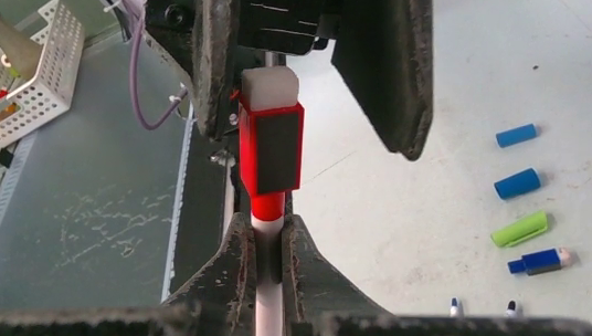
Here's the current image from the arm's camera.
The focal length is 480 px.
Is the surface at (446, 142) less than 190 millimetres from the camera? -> No
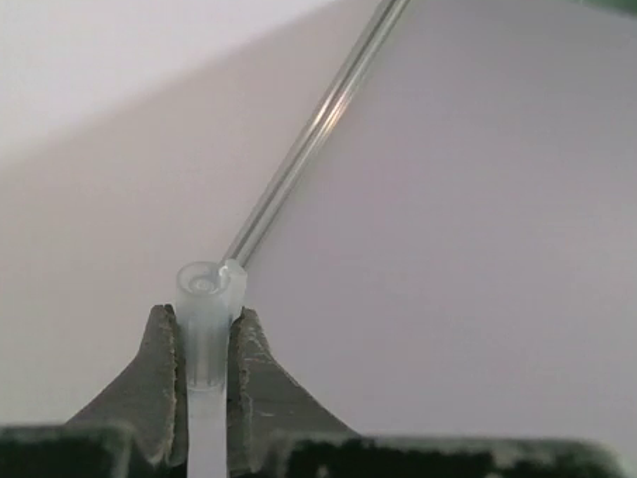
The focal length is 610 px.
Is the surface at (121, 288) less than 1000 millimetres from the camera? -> Yes
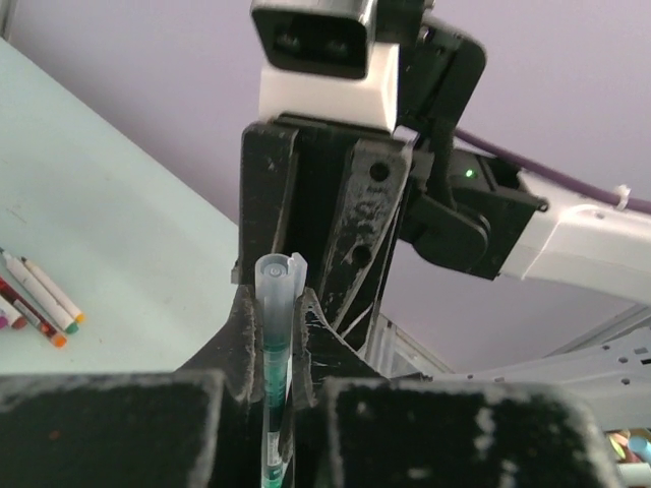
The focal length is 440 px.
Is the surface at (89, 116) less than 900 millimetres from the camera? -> Yes
